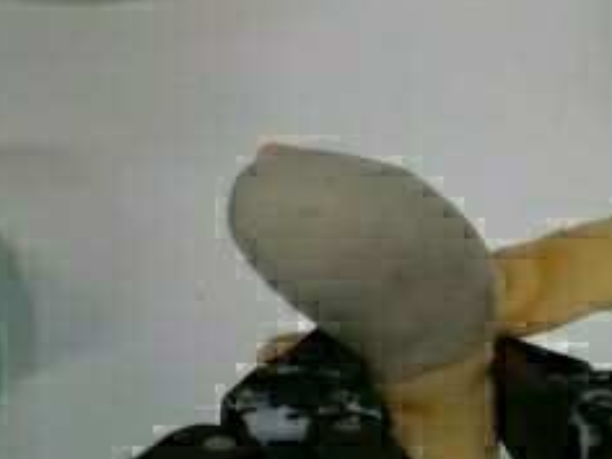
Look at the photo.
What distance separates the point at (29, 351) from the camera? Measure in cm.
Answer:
Around 43.5cm.
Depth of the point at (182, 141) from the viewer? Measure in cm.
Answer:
Looks like 44.0cm.
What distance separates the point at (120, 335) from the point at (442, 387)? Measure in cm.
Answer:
Estimated: 30.3cm.
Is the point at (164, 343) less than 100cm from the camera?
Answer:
yes
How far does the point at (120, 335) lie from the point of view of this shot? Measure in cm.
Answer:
I'd estimate 43.6cm.
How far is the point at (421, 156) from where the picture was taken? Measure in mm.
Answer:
Around 440mm.
